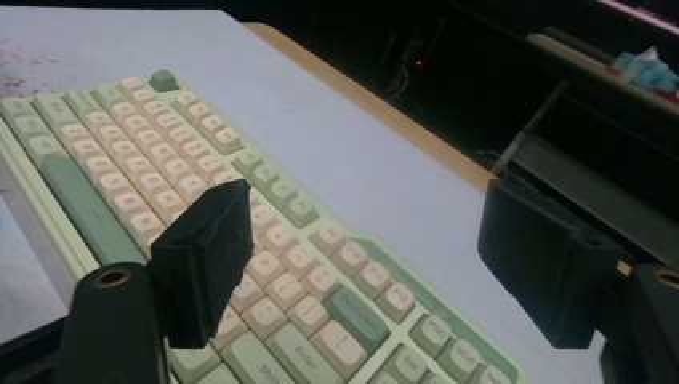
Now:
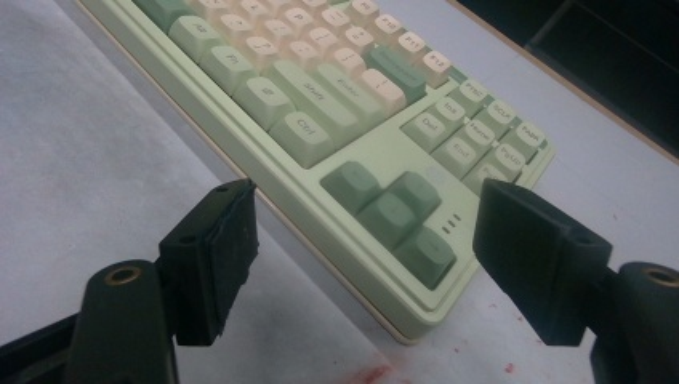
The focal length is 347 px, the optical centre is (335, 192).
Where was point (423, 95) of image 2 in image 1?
[386, 336]
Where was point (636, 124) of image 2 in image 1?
[641, 207]
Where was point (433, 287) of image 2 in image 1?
out of view
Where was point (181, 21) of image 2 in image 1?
hidden
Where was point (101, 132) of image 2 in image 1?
out of view
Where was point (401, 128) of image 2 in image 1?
out of view
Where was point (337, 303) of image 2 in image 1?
out of view
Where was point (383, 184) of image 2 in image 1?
out of view
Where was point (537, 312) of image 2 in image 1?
on the gripper
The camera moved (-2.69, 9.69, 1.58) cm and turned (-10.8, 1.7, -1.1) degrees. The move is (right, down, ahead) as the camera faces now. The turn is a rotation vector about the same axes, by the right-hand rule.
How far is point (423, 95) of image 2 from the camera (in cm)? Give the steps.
Match in image 1: (386, 336)
Lens distortion: small
Corrected for the turn = (386, 336) rotated by (10.8, -1.7, 1.1) degrees = (371, 265)
Shift in y = 265 - 95 = 170 px
Pixels from centre = 265 - 192 = 73 px
Depth = (focal length × move down - pixels from centre × move ahead) / shift = (347 × 9.69 - 73 × 1.58) / 170 = (3362.43 - 115.34) / 170 = 3247.09 / 170 = 19.1 cm
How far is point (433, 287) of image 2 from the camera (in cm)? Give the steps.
Match in image 1: out of view, so can't triangulate
Depth ≈ 12.3 cm
